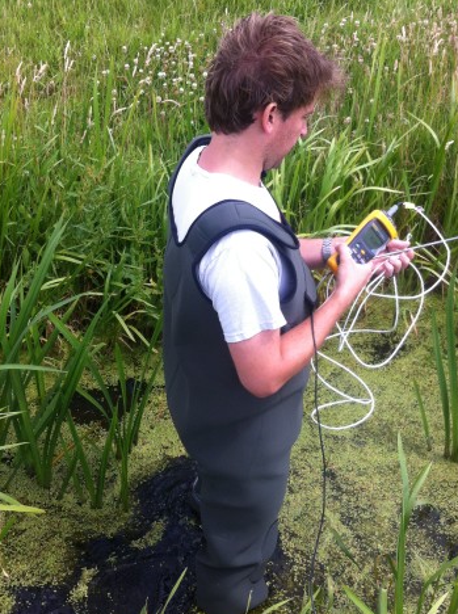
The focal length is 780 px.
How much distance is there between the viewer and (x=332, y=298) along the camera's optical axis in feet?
4.78

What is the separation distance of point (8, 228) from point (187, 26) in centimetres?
232

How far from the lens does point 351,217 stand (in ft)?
9.50

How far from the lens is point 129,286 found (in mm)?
2385

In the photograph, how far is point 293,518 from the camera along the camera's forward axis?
6.76 ft

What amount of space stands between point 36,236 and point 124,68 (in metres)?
1.69

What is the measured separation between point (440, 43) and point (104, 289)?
6.85 feet

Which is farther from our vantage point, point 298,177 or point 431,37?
point 431,37

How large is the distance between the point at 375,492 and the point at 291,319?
2.86ft

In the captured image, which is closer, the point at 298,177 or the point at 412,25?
the point at 298,177

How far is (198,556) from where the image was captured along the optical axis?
179 cm

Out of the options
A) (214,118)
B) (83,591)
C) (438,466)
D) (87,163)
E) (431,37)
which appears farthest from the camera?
(431,37)

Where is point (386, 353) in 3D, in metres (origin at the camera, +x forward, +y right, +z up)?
(2.69, 0.55, -0.16)

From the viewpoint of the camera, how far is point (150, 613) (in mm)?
1804

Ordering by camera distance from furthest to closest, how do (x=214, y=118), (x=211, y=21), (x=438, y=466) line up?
1. (x=211, y=21)
2. (x=438, y=466)
3. (x=214, y=118)

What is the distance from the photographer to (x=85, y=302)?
2.57m

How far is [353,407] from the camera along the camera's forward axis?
2456mm

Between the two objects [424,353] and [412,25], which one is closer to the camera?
[424,353]

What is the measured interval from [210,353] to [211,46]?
2.97m

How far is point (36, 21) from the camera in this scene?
14.2ft

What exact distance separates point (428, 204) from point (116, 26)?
81.7 inches

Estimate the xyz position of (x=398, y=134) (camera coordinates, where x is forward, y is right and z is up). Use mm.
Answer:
(3057, 662, 674)

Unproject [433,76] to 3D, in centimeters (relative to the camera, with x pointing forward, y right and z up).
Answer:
(327, 85, 96)
